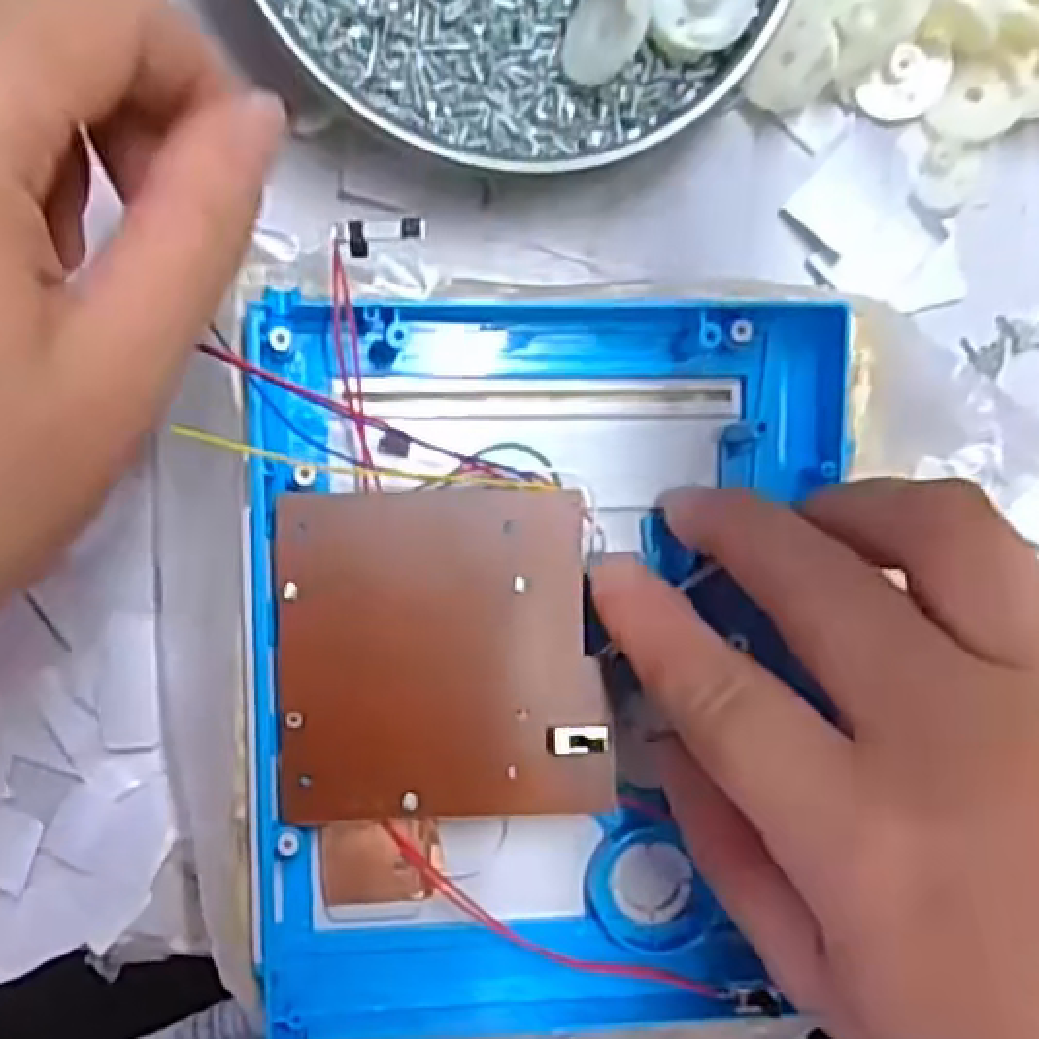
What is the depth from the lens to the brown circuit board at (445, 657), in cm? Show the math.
Edges: (277, 681), (603, 681)
Physical size parallel to the image plane ≈ 7.2 cm
Size in pixels = 603 - 277 = 326 px
Focal length ≈ 1120 px
Depth = focal length × physical size / size in pixels = 1120 × 7.2 / 326 = 24.7 cm
